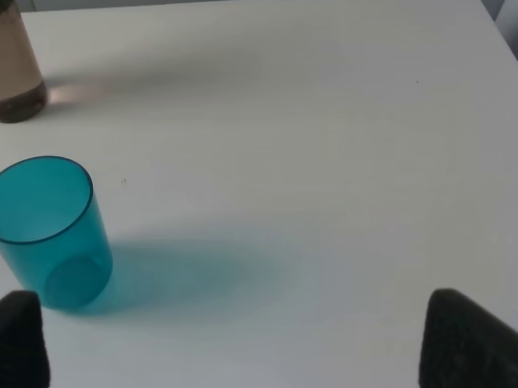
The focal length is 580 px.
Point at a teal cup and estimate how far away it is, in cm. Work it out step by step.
Pixel: (37, 210)
Opposite edges: (12, 165), (98, 293)
Span in pixels = sqrt((98 - 12)**2 + (293 - 165)**2) = 154 px
Real span ~ 10.7 cm
Distance from the camera = focal length * real span / span in pixels = 580 * 10.7 / 154 = 40.3 cm
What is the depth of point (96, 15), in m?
0.682
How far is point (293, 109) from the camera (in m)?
0.549
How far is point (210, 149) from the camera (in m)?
0.516
